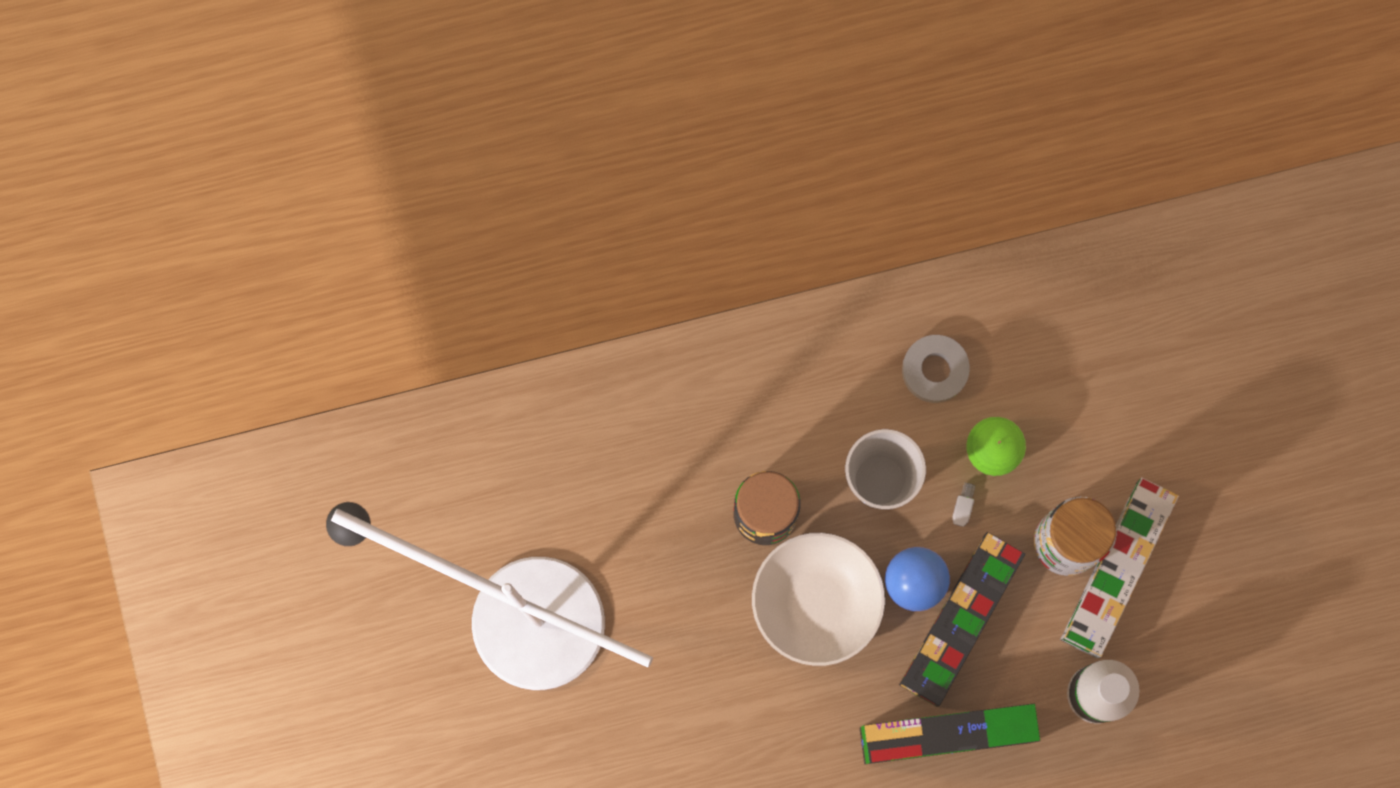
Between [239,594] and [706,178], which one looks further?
[706,178]

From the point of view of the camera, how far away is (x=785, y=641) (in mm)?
3048

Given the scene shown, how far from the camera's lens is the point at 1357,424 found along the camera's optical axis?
121.91 inches

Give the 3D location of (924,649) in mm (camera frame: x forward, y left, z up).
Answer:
(3028, -234, -266)

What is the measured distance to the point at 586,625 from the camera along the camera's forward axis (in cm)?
305.4

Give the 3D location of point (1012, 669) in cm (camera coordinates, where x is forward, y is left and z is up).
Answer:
(306.0, -32.9, -29.0)

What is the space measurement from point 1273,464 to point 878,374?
43.0 cm

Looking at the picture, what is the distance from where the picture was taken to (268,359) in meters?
3.832

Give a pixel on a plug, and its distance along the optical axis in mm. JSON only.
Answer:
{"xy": [964, 505], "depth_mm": 3073}

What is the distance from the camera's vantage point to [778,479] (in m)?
2.967

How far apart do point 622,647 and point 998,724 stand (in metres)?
0.449

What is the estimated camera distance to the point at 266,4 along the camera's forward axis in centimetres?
390.0

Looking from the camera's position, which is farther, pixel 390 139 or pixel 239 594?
pixel 390 139

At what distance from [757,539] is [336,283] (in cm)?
103.0

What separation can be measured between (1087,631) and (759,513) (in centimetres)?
37.1

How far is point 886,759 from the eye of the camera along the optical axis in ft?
9.707

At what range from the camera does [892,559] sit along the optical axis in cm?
303.9
